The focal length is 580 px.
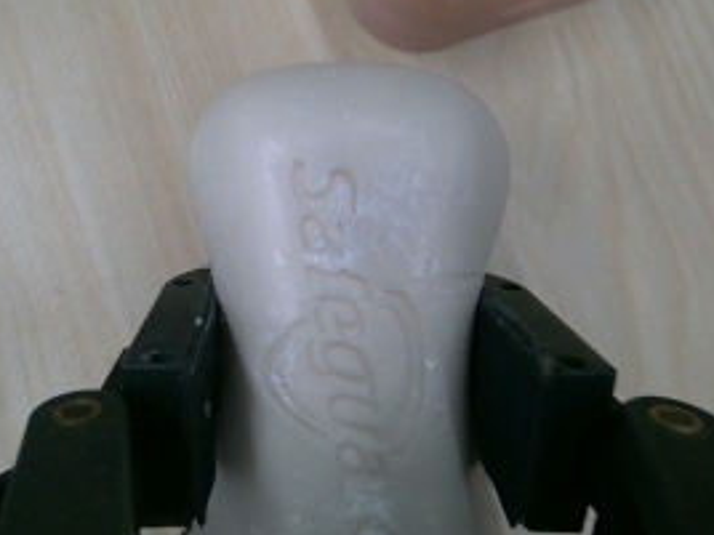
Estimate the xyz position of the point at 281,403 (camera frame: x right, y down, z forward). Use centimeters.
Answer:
(-0.9, 1.6, 6.8)

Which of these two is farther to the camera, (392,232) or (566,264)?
(566,264)

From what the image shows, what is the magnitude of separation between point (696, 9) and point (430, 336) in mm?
179

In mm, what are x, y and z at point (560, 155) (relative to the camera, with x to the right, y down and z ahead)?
(60, -33, 181)

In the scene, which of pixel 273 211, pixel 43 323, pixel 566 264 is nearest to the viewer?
pixel 273 211

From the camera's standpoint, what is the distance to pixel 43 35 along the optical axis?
0.158 metres

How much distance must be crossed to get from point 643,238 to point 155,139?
14.6cm

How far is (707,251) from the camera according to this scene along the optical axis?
186 mm

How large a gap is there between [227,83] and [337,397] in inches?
4.92

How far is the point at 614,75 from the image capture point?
18.7 cm

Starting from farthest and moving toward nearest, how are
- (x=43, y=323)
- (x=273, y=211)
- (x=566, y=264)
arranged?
(x=566, y=264) > (x=43, y=323) > (x=273, y=211)

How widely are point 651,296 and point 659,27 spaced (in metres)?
0.083

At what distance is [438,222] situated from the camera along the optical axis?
0.236 ft

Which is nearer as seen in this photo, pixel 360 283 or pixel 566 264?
pixel 360 283

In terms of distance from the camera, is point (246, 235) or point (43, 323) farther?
point (43, 323)

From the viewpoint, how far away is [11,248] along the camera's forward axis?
0.495 feet

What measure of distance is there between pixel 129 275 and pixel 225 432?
96mm

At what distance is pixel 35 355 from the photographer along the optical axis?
14.9cm

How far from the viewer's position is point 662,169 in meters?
0.186

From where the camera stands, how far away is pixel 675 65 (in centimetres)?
19.1

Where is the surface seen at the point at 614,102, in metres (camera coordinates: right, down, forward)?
(0.077, -0.050, 0.186)

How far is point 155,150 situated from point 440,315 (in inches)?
4.64

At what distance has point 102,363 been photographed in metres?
0.152
